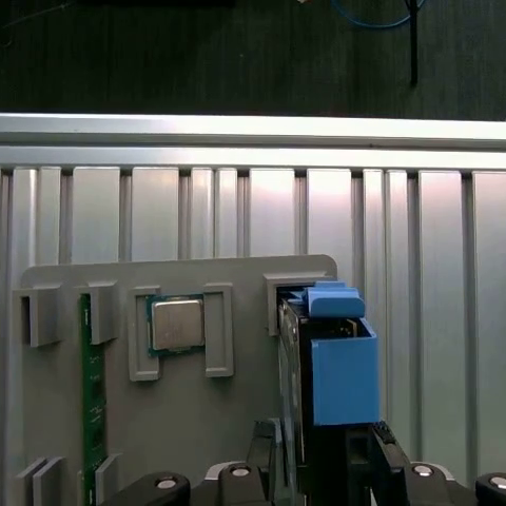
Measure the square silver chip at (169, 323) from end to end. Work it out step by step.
True size ≈ 3.1 cm
Edges: (152, 325), (202, 322)
Apparent size = √((202 - 152)² + (325 - 322)²) = 50 px
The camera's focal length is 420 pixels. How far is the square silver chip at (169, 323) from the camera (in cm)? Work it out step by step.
Depth = focal length · true size / apparent size = 420 · 3.1 / 50 = 26.0 cm
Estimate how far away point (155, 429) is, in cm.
26.4
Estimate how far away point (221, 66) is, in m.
1.11
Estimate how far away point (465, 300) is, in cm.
29.3
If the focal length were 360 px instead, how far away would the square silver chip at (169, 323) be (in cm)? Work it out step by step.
Depth = focal length · true size / apparent size = 360 · 3.1 / 50 = 22.3 cm
